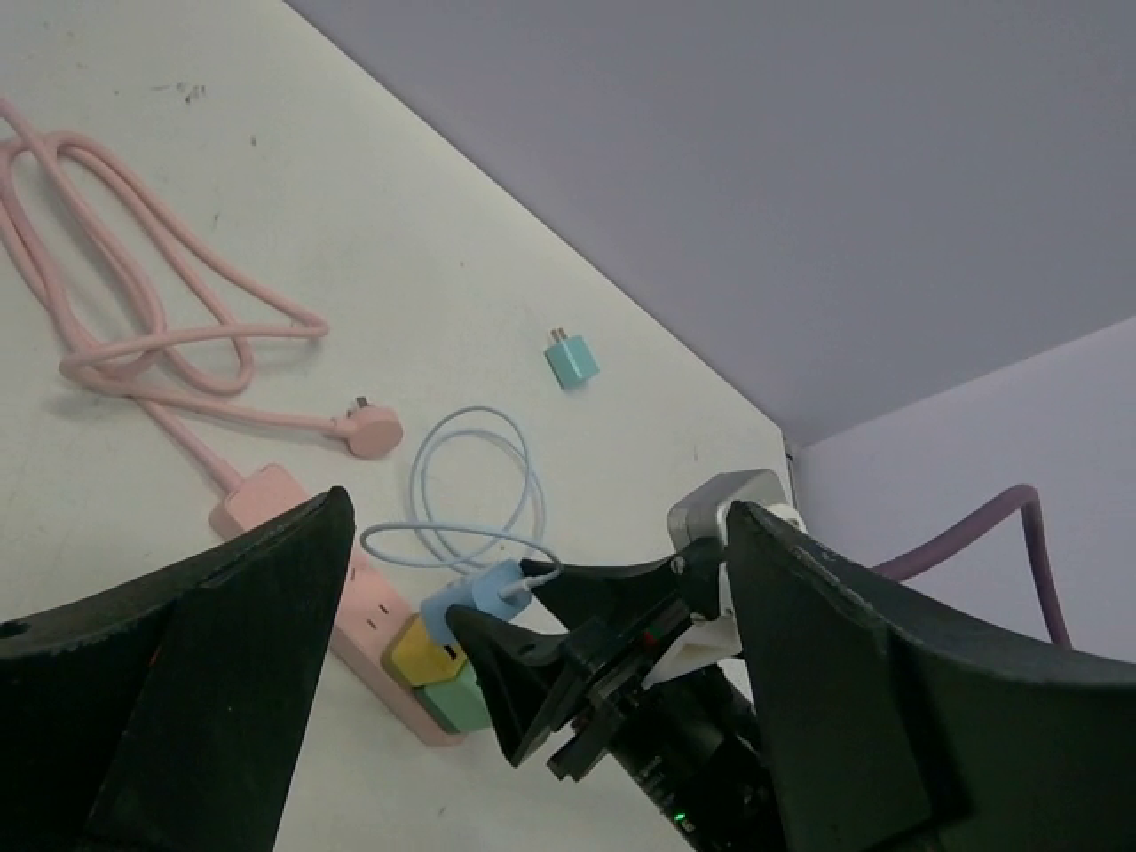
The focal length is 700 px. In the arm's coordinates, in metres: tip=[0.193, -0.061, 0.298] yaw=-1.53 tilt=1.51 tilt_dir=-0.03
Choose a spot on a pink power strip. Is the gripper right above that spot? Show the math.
Pink power strip: at (373, 613)
Where the gripper would land: (83, 708)
Gap right in the image ≈ 0.121 m
Gap up in the image ≈ 0.071 m
Image right, in the arm's axes = (cos(yaw), sin(yaw)) = (cos(-1.53), sin(-1.53)) = (0.041, -0.999)
Image up, in the arm's axes = (-sin(yaw), cos(yaw)) = (0.999, 0.041)
Move = gap right × image right + gap up × image up = 0.121 × (0.041, -0.999) + 0.071 × (0.999, 0.041) = (0.076, -0.118) m
Goal = tip + move = (0.193, -0.061) + (0.076, -0.118) = (0.269, -0.179) m
Distance to move = √(0.076² + (-0.118)²) = 0.140 m
Lined up (within 0.02 m)? 0.140 ≥ 0.02, so no
